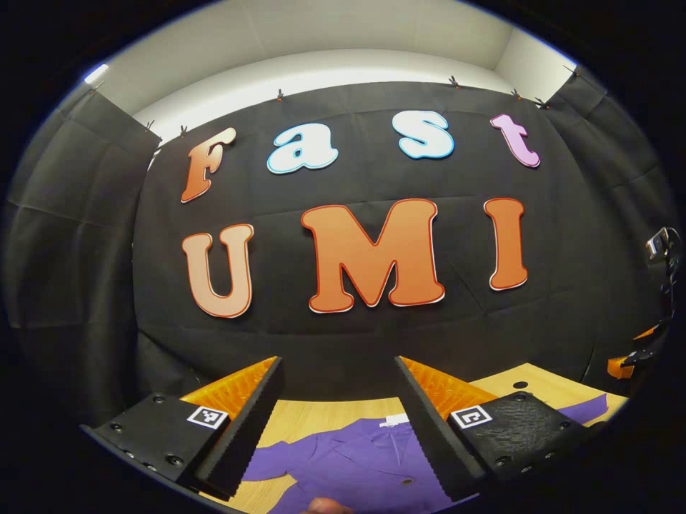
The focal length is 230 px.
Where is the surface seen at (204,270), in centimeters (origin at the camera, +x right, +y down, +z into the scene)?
(-49.0, 5.1, 70.6)

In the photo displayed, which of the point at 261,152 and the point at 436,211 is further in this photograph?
the point at 261,152

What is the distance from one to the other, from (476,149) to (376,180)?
399mm

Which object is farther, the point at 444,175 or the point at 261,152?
the point at 261,152

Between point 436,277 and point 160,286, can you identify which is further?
point 160,286

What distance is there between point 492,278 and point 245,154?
98.1 cm

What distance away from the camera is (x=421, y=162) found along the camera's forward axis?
0.624 m

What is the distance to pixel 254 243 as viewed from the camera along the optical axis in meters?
0.681

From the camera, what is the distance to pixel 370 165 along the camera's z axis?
0.656 metres

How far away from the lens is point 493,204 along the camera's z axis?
0.586m

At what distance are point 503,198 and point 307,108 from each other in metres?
0.807

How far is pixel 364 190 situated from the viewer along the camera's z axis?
25.65 inches

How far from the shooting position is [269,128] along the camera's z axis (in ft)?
2.414

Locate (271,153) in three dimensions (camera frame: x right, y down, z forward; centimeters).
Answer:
(-25.2, -42.1, 71.5)

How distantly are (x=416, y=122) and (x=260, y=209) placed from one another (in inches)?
25.22

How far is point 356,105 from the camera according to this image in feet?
2.216

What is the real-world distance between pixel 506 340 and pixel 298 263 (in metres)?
0.769

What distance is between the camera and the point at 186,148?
2.618ft

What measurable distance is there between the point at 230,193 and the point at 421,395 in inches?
33.24

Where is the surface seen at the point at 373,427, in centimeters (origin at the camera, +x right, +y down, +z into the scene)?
(9.4, 57.0, 48.9)

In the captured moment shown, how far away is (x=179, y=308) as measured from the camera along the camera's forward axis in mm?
714
